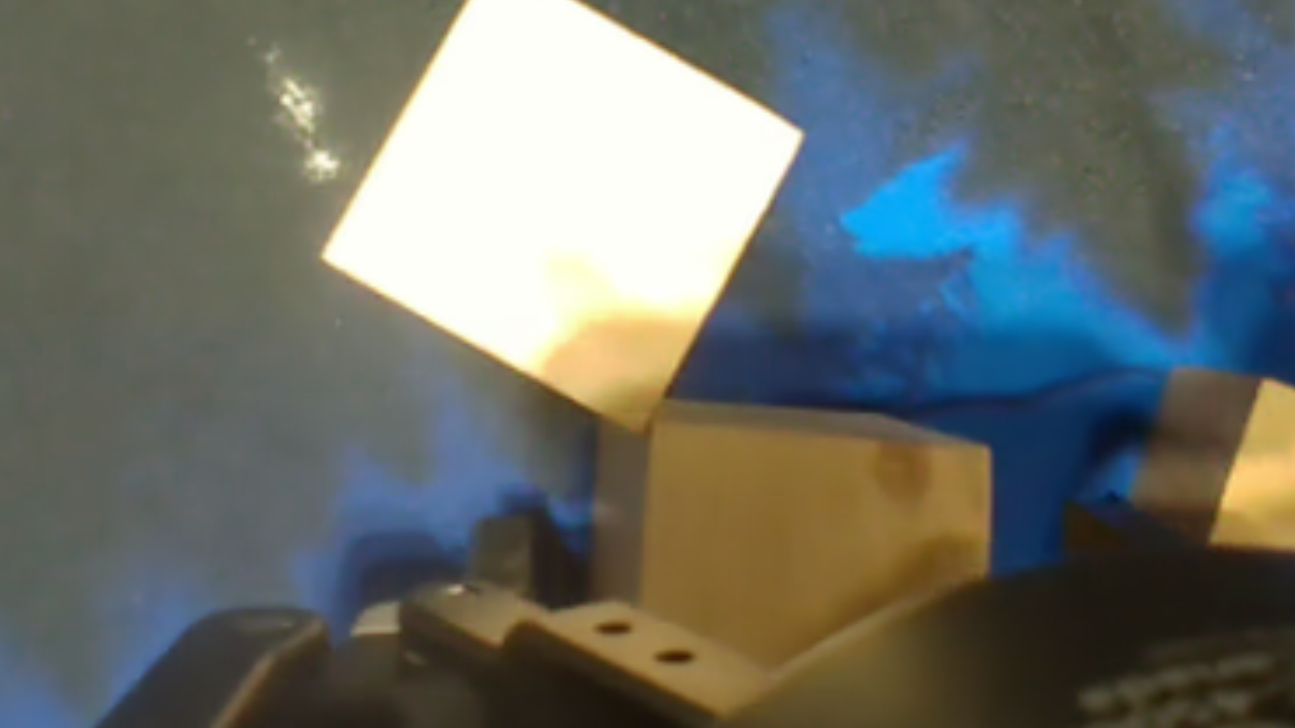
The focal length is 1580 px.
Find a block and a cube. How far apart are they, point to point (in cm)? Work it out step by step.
Block: at (579, 166), depth ≈ 21.8 cm
Cube: at (789, 516), depth ≈ 21.8 cm
Gap across the image ≈ 5.6 cm
Depth gap = 21.8 - 21.8 = 0.0 cm
Straight-line distance = sqrt(gap across the image^2 + depth gap^2) = sqrt(5.6^2 + 0.0^2) = 5.6 cm
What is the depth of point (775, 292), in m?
0.27
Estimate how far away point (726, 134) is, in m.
0.22
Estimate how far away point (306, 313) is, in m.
0.26
